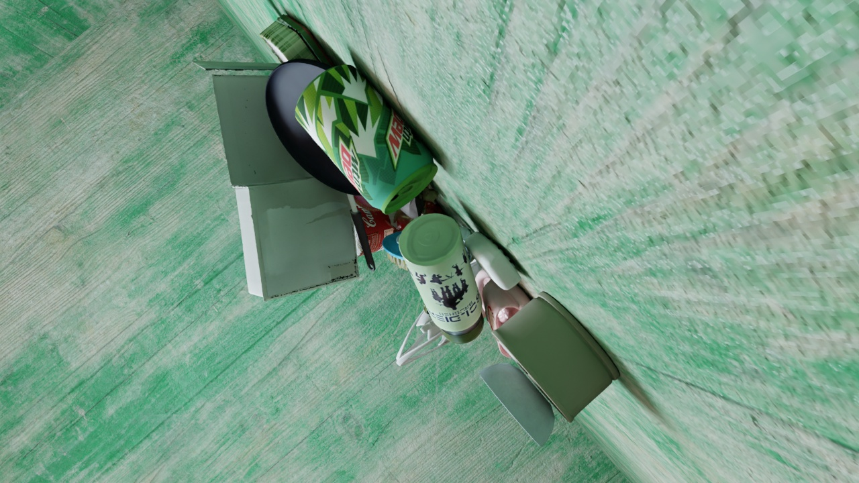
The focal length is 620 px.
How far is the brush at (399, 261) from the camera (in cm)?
87.6
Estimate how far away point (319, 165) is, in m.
0.83
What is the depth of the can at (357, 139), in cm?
63.9
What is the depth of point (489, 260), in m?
0.73
